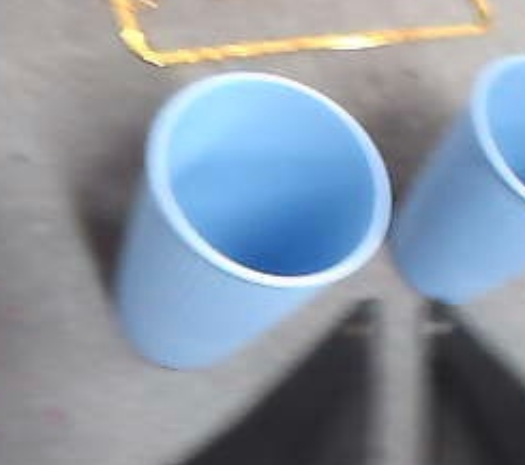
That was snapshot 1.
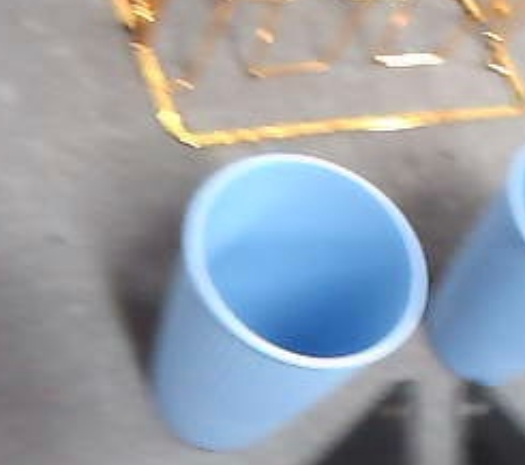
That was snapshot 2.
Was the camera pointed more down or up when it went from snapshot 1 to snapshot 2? up
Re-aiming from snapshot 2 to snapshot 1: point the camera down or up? down
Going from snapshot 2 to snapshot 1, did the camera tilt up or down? down
